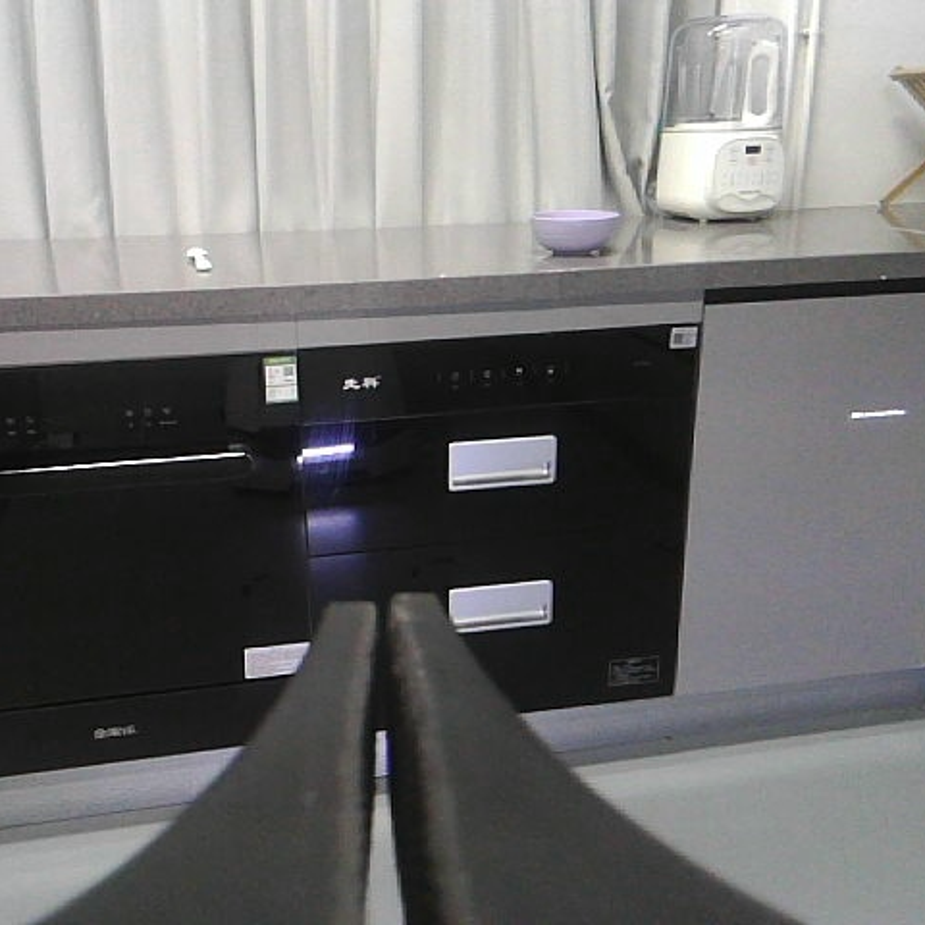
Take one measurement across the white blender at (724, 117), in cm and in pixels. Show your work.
Actual span ≈ 22.4 cm
Opposite edges: (662, 116), (780, 118)
Span in the image = √((780 - 662)² + (118 - 116)²) = 118 px
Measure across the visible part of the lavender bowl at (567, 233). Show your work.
Actual span ≈ 11.3 cm
Opposite edges: (534, 233), (613, 233)
Span in the image = 613 - 534 = 79 px
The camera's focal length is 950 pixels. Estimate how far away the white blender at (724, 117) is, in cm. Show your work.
Distance from the camera = focal length × actual span / span in the image = 950 × 22.4 / 118 = 180.3 cm
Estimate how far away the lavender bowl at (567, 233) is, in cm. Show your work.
Distance from the camera = focal length × actual span / span in the image = 950 × 11.3 / 79 = 135.9 cm
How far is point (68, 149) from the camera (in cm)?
174.6
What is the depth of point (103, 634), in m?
1.352
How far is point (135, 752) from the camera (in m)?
1.425
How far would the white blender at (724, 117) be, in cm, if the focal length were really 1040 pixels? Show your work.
Distance from the camera = focal length × actual span / span in the image = 1040 × 22.4 / 118 = 197.4 cm
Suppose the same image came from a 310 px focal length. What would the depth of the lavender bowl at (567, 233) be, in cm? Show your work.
Distance from the camera = focal length × actual span / span in the image = 310 × 11.3 / 79 = 44.3 cm
